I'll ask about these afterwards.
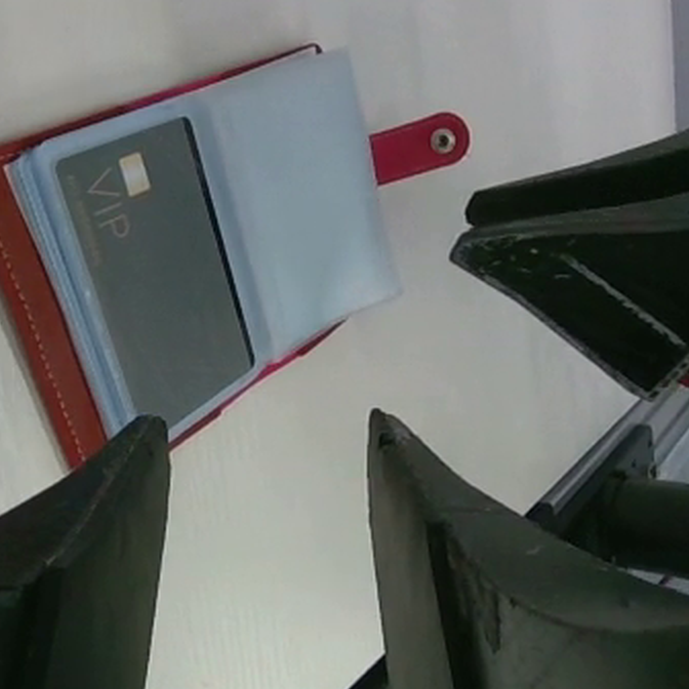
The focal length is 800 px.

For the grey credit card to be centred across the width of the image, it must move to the right.
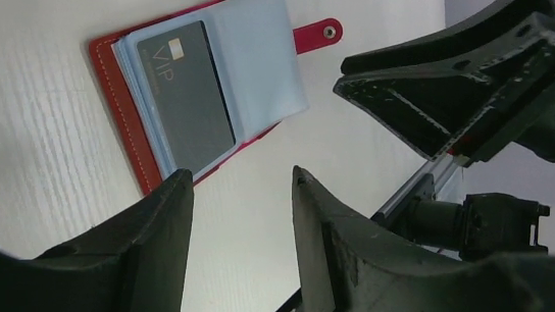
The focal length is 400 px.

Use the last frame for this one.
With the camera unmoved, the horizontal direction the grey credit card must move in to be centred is right.
